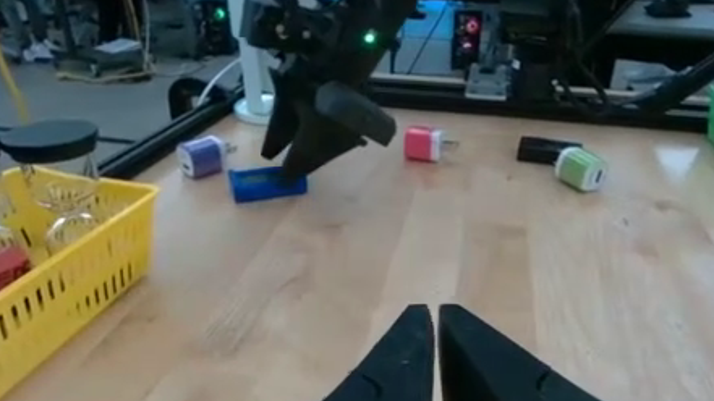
The distance from the gripper fingertips to the blue block @ <256, 185> is what, in cm? ~34.9cm
